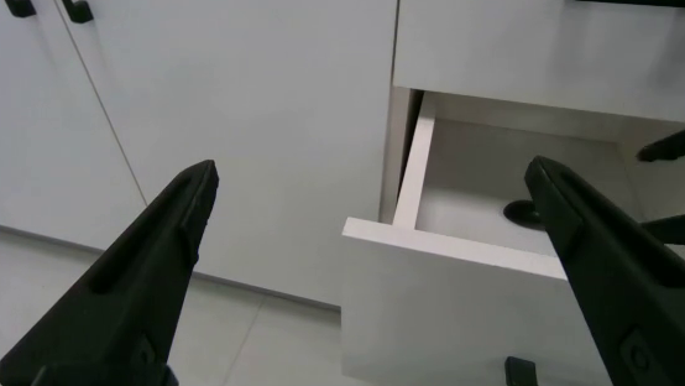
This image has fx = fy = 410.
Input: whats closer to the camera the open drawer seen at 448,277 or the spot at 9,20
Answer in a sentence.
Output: The open drawer seen at 448,277 is nearer.
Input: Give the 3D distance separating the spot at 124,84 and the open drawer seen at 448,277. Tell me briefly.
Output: Just about 46.3 cm.
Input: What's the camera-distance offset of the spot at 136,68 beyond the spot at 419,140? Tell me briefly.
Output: 7.5 cm.
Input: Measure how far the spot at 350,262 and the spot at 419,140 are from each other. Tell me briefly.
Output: Roughly 18.6 cm.
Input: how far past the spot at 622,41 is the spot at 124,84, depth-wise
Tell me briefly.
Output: By about 16.6 cm.
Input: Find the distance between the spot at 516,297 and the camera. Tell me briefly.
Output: Roughly 26.9 cm.
